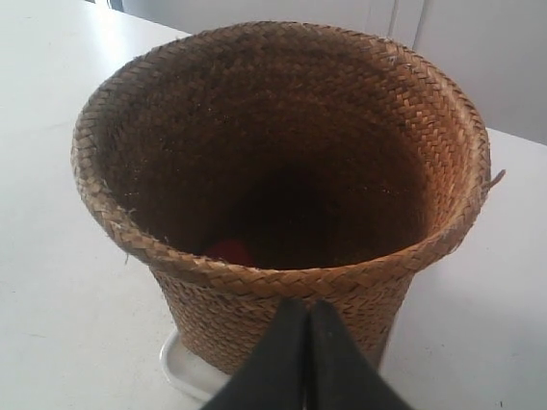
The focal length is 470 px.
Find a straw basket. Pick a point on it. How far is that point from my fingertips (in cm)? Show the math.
Where the fingertips would meet: pixel (304, 335), depth ≈ 12.0 cm
Straw basket: pixel (278, 163), depth ≈ 49.0 cm
Ahead = object depth - fingertip depth = 49.0 - 12.0 = 37.0 cm
Right of the fingertips ≈ -2.9 cm
Down from the fingertips ≈ -8.0 cm
Straight-line distance = √(ahead² + right² + down²) = √(37.0² + (-2.9)² + (-8.0)²) = 38.0 cm
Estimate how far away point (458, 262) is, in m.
0.527
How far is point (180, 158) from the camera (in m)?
0.400
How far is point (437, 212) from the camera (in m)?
0.321
